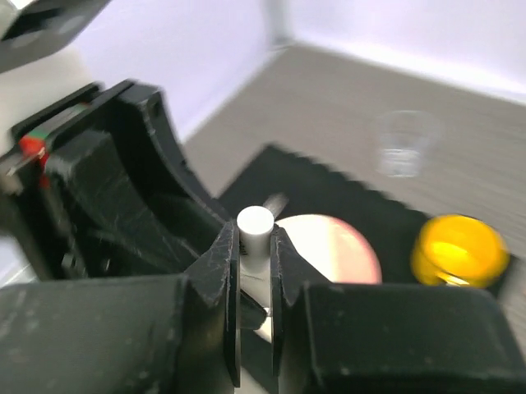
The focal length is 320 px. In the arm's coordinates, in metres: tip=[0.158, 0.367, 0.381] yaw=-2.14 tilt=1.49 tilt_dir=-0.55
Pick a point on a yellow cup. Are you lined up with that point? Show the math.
Yellow cup: at (459, 250)
Going straight down, the gripper lands at: (258, 235)
Gap right in the picture ≈ 0.203 m
Gap up in the picture ≈ 0.132 m (measured parallel to the ground, though from here the point appears below the landing spot)
Picture right, in the arm's axes = (cos(yaw), sin(yaw)) = (cos(-2.14), sin(-2.14)) = (-0.539, -0.842)
Picture up, in the arm's axes = (-sin(yaw), cos(yaw)) = (0.842, -0.539)
Move = gap right * picture right + gap up * picture up = 0.203 * (-0.539, -0.842) + 0.132 * (0.842, -0.539) = (0.002, -0.242) m
New position = tip + move = (0.158, 0.367) + (0.002, -0.242) = (0.160, 0.125) m
Distance to move = sqrt(0.002^2 + (-0.242)^2) = 0.242 m
Lined up (within 0.02 m)? 0.242 >= 0.02, so no
